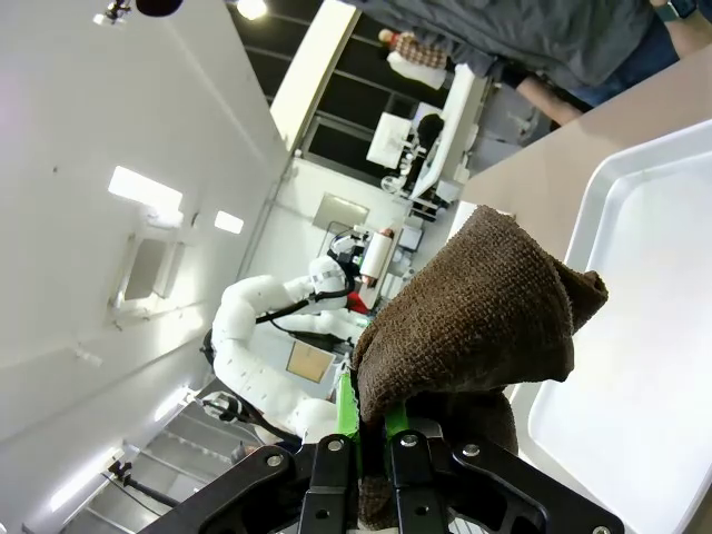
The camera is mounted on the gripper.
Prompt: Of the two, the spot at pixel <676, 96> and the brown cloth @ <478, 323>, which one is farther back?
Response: the spot at pixel <676, 96>

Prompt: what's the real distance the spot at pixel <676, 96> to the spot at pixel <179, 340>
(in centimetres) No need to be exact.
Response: 466 centimetres

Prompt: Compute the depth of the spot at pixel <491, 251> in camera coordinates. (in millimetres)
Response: 112 millimetres

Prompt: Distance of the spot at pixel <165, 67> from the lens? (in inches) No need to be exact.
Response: 86 inches

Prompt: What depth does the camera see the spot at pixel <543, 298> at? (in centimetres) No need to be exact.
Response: 10 centimetres

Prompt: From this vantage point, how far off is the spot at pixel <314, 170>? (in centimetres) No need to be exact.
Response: 602 centimetres

